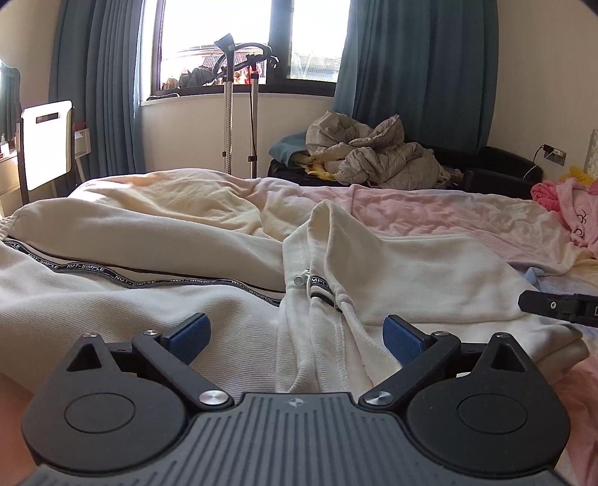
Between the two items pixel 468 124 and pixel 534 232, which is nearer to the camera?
pixel 534 232

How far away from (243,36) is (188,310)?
74.79 inches

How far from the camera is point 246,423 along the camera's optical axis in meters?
0.052

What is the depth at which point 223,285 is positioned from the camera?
0.221 metres

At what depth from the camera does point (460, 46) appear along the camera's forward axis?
4.248ft

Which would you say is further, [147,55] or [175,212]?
[147,55]

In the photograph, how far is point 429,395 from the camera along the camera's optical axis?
57 mm

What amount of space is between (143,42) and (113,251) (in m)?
1.749

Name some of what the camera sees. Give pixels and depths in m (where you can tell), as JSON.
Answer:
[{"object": "cream hoodie", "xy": [131, 307]}, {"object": "bed", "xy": [430, 209], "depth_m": 0.534}]

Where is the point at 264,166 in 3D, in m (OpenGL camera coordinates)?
(-0.186, 0.492, -1.611)

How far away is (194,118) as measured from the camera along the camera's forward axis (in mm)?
1455

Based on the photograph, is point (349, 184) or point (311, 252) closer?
point (311, 252)

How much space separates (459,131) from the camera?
164.0 centimetres

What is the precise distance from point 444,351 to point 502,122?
2.240 m

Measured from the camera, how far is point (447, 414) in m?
0.049

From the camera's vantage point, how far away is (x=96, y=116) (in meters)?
1.241

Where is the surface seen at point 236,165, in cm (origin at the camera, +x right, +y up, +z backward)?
(-33.3, 47.4, -151.2)

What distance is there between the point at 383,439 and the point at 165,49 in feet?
6.918
